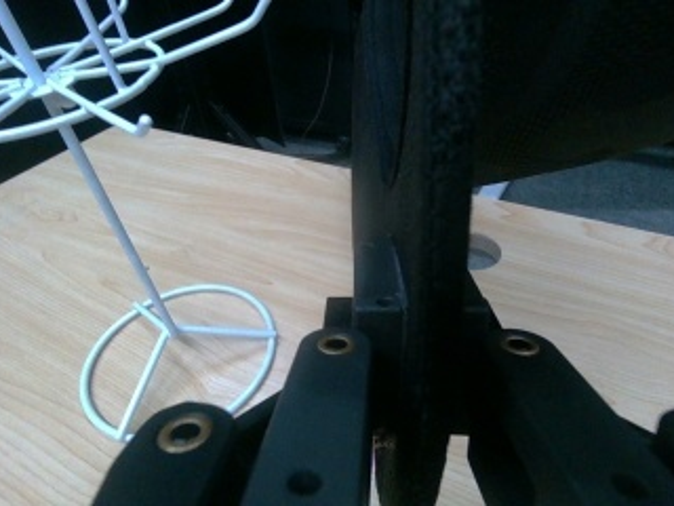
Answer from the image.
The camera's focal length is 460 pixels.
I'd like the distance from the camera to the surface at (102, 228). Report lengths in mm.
473 mm
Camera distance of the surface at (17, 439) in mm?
299 mm
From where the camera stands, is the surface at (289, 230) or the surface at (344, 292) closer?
The surface at (344, 292)
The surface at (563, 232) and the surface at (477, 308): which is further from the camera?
The surface at (563, 232)
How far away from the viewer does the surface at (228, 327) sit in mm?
338 mm
